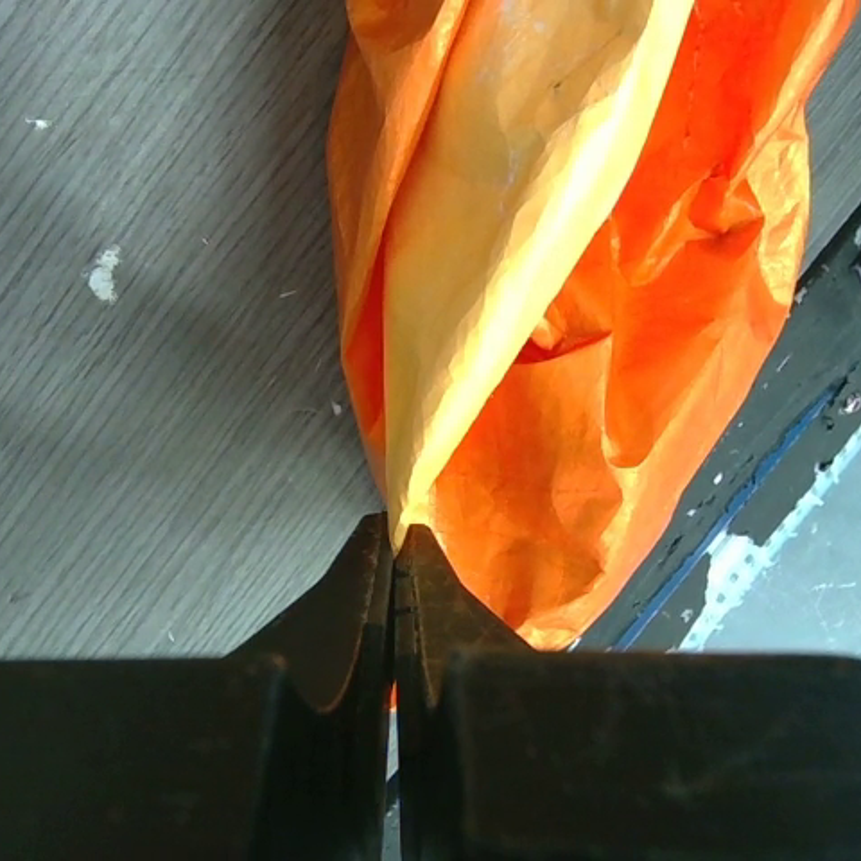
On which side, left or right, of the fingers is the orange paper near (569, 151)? Hmm, right.
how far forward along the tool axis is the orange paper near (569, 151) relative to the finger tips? Something like 1.3 centimetres.
